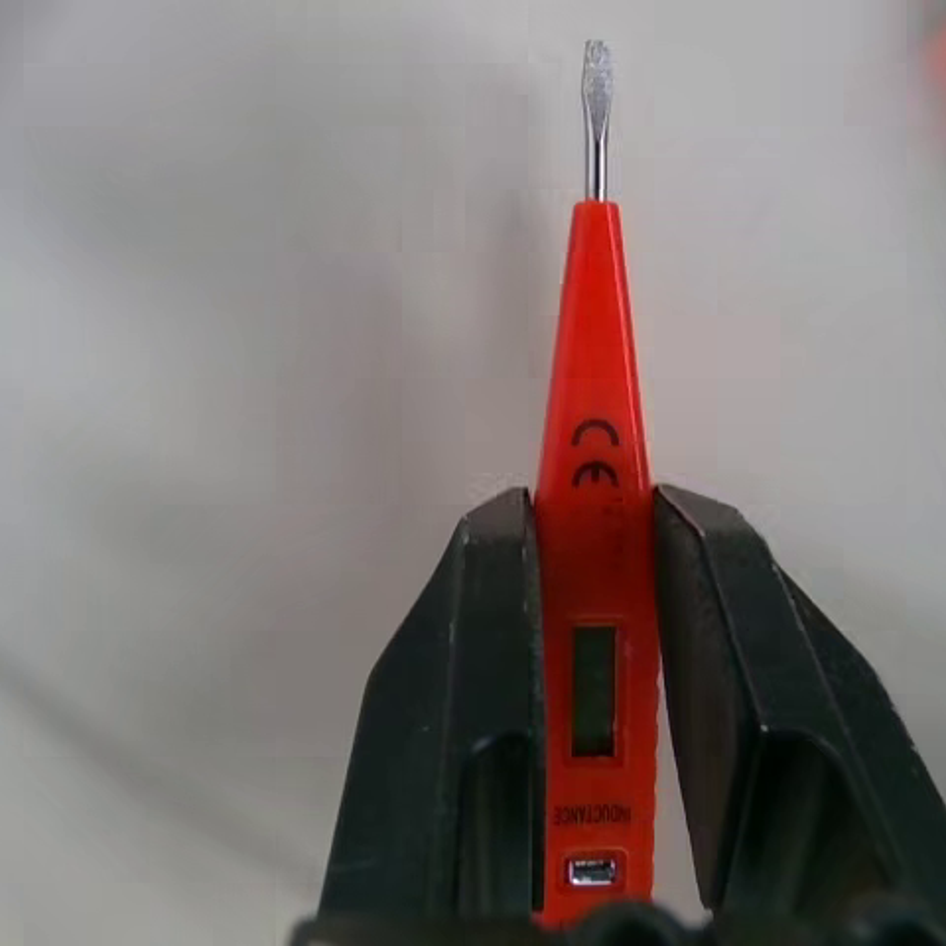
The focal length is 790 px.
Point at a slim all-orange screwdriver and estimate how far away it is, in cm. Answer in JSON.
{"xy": [592, 515], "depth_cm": 9.0}
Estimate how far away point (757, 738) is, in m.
0.061
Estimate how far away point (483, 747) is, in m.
0.061
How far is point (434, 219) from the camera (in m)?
0.113
